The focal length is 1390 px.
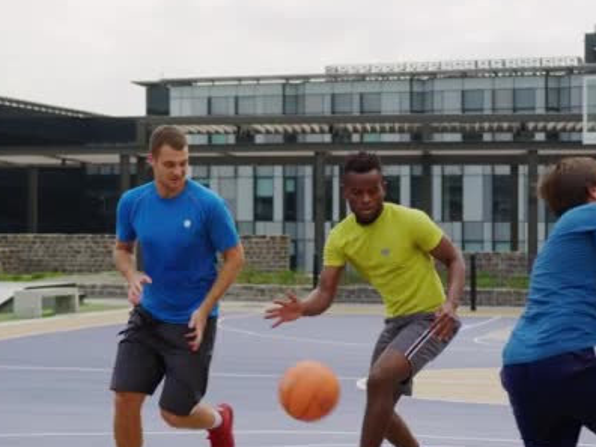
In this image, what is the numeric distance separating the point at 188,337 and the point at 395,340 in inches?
45.3

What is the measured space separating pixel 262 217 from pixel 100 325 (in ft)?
153

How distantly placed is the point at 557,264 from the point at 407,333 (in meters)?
2.48

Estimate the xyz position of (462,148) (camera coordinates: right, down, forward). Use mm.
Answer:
(4309, -1969, 36551)

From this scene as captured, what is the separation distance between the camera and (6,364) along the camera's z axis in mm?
16854

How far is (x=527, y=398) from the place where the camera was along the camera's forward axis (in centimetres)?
541

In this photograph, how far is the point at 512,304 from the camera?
1292 inches

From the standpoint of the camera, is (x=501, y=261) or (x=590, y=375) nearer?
(x=590, y=375)

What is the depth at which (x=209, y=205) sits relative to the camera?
303 inches

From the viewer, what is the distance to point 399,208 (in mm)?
7830

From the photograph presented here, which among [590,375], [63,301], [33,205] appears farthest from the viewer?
[33,205]

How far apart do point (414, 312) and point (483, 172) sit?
61.1 metres

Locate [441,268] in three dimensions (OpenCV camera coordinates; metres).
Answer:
(3.48, 1.09, 33.80)

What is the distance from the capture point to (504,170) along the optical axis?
2691 inches

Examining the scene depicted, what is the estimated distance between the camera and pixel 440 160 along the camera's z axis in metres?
40.1

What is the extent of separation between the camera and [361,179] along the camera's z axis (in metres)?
7.60

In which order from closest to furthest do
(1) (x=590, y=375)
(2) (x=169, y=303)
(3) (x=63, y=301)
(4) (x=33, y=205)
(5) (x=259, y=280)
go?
1. (1) (x=590, y=375)
2. (2) (x=169, y=303)
3. (3) (x=63, y=301)
4. (5) (x=259, y=280)
5. (4) (x=33, y=205)

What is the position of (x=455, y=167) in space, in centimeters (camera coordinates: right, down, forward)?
(765, -271, 6794)

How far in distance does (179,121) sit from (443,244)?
33.2 m

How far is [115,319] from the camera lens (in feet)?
87.8

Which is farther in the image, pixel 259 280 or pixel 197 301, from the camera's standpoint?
pixel 259 280

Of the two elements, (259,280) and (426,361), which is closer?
(426,361)

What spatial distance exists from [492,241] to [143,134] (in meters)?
31.4
